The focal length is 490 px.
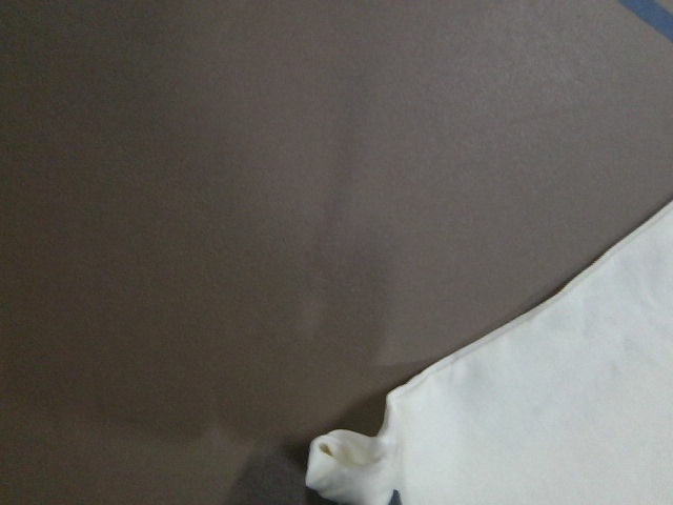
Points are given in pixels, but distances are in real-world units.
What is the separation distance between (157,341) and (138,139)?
6.6 cm

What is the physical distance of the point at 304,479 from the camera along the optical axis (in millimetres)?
171

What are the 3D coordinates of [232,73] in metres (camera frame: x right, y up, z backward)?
(-0.035, 0.061, -0.165)

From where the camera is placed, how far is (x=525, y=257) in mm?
190

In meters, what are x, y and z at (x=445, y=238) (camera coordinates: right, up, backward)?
(0.040, 0.006, -0.182)

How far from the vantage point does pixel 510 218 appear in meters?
0.188

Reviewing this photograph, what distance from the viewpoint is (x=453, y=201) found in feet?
0.599

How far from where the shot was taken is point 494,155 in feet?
0.611

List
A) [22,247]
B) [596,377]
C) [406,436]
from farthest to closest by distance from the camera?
1. [596,377]
2. [406,436]
3. [22,247]

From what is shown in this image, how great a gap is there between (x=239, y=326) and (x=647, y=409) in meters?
0.168

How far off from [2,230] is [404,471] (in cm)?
15.3

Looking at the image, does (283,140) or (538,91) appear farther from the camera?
(538,91)

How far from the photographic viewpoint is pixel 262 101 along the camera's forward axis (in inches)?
6.56

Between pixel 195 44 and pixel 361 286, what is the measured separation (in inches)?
3.90

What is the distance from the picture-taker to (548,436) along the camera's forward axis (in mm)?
189

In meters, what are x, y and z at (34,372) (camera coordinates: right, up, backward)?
(-0.094, -0.037, -0.151)

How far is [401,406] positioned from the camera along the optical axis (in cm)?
17.4

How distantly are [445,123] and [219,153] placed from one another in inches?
3.26

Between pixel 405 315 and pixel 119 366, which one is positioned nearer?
pixel 119 366

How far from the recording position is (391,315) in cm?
17.7

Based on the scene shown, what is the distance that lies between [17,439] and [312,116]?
0.460 feet

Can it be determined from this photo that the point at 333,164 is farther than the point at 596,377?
No

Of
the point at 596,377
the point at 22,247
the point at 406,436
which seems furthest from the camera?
the point at 596,377
